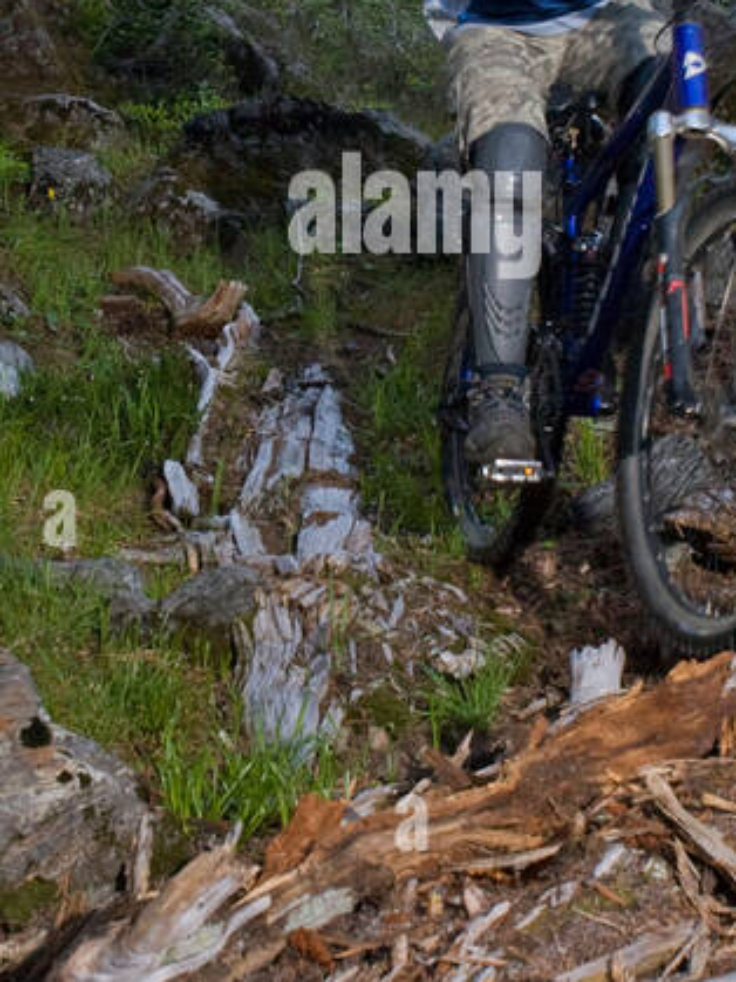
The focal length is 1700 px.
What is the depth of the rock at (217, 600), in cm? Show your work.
Opposite edges: (172, 628), (259, 571)
True size: about 33.8 cm
Size in pixels = sqrt((259 - 172)^2 + (628 - 571)^2) = 104 px
Distance from the camera = focal length * true size / size in pixels = 1700 * 33.8 / 104 = 552.5 cm
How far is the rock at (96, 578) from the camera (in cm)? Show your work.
Opposite edges: (53, 557), (144, 623)
True size: about 37.6 cm
Size in pixels = sqrt((144 - 53)^2 + (623 - 557)^2) = 112 px
Distance from the camera = focal length * true size / size in pixels = 1700 * 37.6 / 112 = 570.7 cm
